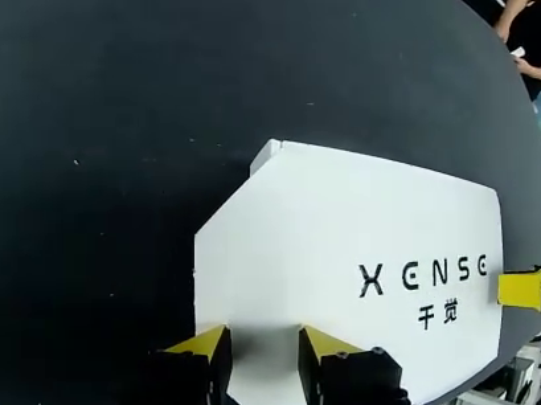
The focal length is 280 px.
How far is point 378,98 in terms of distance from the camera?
20.1cm

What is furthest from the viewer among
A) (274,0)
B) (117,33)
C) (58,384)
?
(274,0)

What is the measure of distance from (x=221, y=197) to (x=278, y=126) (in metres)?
0.057

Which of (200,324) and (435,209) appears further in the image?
(435,209)

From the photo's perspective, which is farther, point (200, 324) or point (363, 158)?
point (363, 158)

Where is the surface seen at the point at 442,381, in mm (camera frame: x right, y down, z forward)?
(122, 122, 138)

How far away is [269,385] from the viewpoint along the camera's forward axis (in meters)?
0.104

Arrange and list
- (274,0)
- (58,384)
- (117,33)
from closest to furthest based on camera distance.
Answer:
(58,384) < (117,33) < (274,0)

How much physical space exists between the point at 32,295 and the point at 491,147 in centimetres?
44.1

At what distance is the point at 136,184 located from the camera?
13.7cm

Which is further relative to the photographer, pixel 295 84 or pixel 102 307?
pixel 295 84

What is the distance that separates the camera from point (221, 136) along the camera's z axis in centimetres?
15.6

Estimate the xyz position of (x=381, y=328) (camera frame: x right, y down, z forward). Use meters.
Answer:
(0.054, 0.060, 0.118)

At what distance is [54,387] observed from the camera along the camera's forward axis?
9.6 cm

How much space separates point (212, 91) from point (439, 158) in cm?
19.3

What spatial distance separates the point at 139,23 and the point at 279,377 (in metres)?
0.234

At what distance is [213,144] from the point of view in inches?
6.04

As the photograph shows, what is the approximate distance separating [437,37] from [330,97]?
24.1cm

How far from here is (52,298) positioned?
0.109 metres

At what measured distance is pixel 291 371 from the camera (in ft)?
0.351

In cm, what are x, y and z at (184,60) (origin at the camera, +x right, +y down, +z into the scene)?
(-5.5, -9.3, 15.8)

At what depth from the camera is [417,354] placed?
0.124 metres

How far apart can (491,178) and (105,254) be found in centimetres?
35.8
